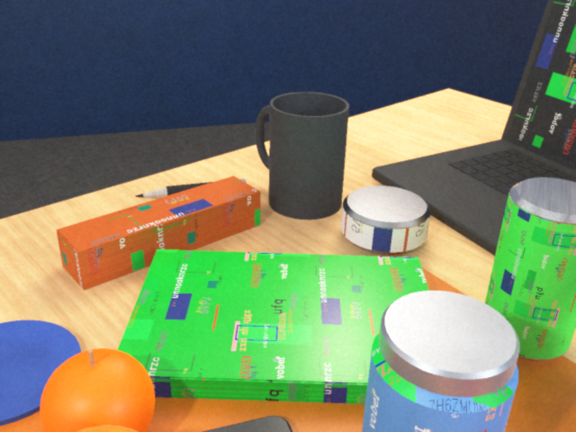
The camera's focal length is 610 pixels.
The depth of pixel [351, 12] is 266.7 cm.
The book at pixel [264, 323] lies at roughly 45.1 cm from the camera.
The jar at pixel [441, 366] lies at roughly 28.1 cm from the camera.
